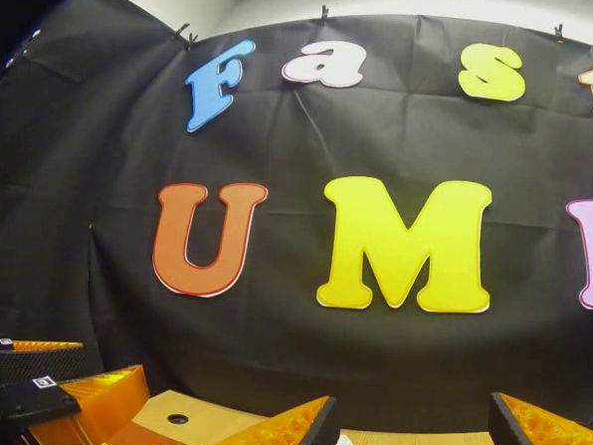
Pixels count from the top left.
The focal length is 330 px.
### Looking at this photo, what's the depth of the point at (209, 80)?
Options: 34.7 inches | 11.8 inches | 59.3 inches | 20.3 inches
34.7 inches

### Taking 50 inches as the threshold, is the point at (517, 108) beyond it from the camera?
Options: Yes | No
No

### Estimate the camera's range to the point at (375, 247).
Options: 14.9 inches | 25.3 inches | 42.8 inches | 8.8 inches
25.3 inches

### Camera distance of the point at (316, 318)?
Options: 181.4 inches | 25.5 inches | 94.3 inches | 49.1 inches
25.5 inches

